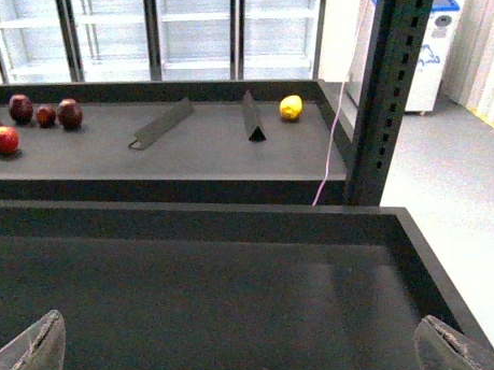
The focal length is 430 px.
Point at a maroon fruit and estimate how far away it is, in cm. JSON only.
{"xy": [69, 109], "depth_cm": 133.8}
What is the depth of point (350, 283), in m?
0.717
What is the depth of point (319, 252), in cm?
79.0
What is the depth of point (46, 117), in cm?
138.0
